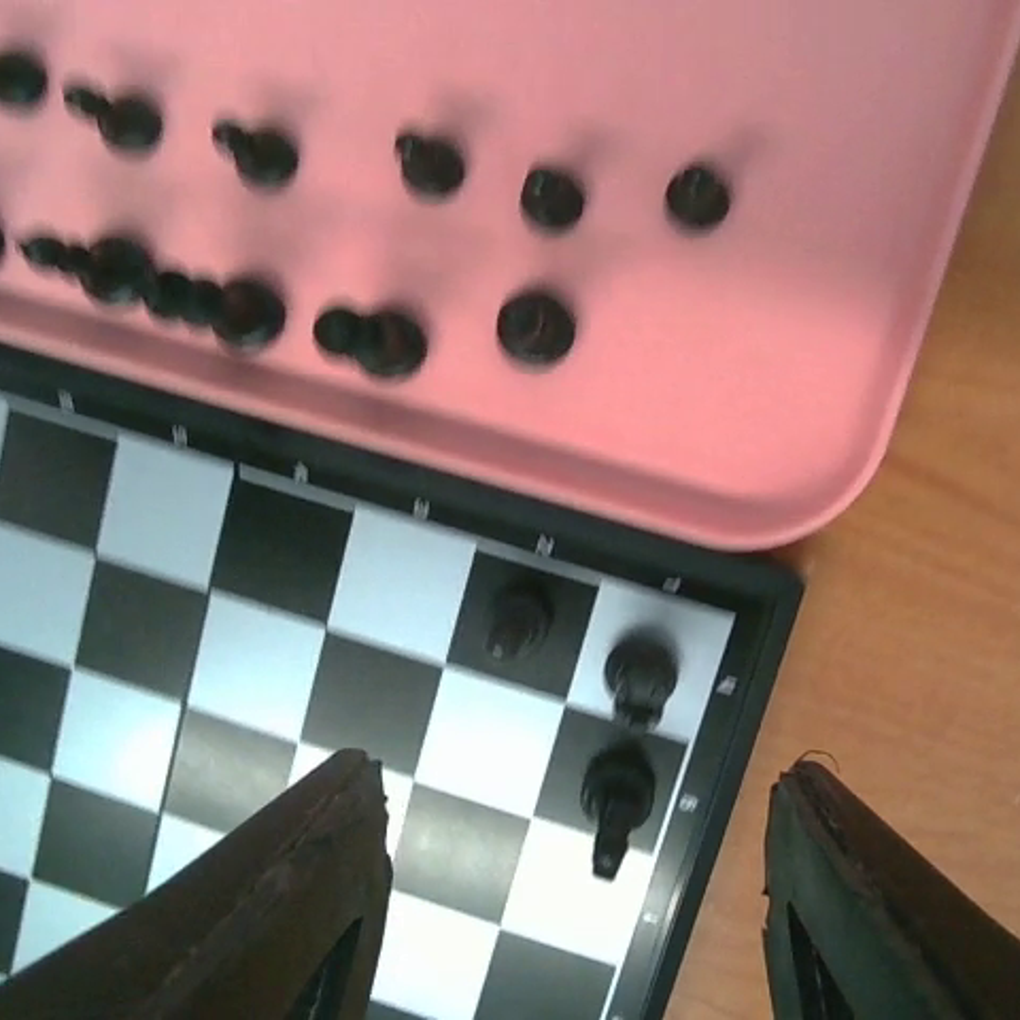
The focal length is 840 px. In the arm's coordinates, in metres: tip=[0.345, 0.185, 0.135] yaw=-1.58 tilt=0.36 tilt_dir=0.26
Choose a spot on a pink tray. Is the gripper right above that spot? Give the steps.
Pink tray: at (723, 402)
Spot straight below the gripper: (631, 603)
Error right in the picture ~ 0.022 m
Error up in the picture ~ 0.049 m
Picture right, in the arm's axes = (cos(yaw), sin(yaw)) = (cos(-1.58), sin(-1.58)) = (-0.009, -1.000)
Picture up, in the arm's axes = (-sin(yaw), cos(yaw)) = (1.000, -0.009)
Move = error right * picture right + error up * picture up = 0.022 * (-0.009, -1.000) + 0.049 * (1.000, -0.009) = (0.049, -0.022) m
Goal = tip + move = (0.345, 0.185) + (0.049, -0.022) = (0.394, 0.163) m
Distance to move = sqrt(0.049**2 + (-0.022)**2) = 0.054 m
Lined up (within 0.02 m)? 0.054 >= 0.02, so no
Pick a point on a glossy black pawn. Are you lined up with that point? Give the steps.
Glossy black pawn: at (538, 328)
Spot straight below the gripper: (631, 603)
Error right in the picture ~ -0.023 m
Error up in the picture ~ 0.066 m
Picture right, in the arm's axes = (cos(yaw), sin(yaw)) = (cos(-1.58), sin(-1.58)) = (-0.009, -1.000)
Picture up, in the arm's axes = (-sin(yaw), cos(yaw)) = (1.000, -0.009)
Move = error right * picture right + error up * picture up = -0.023 * (-0.009, -1.000) + 0.066 * (1.000, -0.009) = (0.066, 0.022) m
Goal = tip + move = (0.345, 0.185) + (0.066, 0.022) = (0.411, 0.207) m
Distance to move = sqrt(0.066**2 + 0.022**2) = 0.070 m
Lined up (within 0.02 m)? 0.070 >= 0.02, so no
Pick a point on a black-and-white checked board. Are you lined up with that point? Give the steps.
Black-and-white checked board: at (145, 625)
Spot straight below the gripper: (631, 603)
Error right in the picture ~ -0.126 m
Error up in the picture ~ -0.009 m
Picture right, in the arm's axes = (cos(yaw), sin(yaw)) = (cos(-1.58), sin(-1.58)) = (-0.009, -1.000)
Picture up, in the arm's axes = (-sin(yaw), cos(yaw)) = (1.000, -0.009)
Move = error right * picture right + error up * picture up = -0.126 * (-0.009, -1.000) + (-0.009) * (1.000, -0.009) = (-0.008, 0.126) m
Goal = tip + move = (0.345, 0.185) + (-0.008, 0.126) = (0.337, 0.311) m
Distance to move = sqrt((-0.008)**2 + 0.126**2) = 0.126 m
Lined up (within 0.02 m)? 0.126 >= 0.02, so no
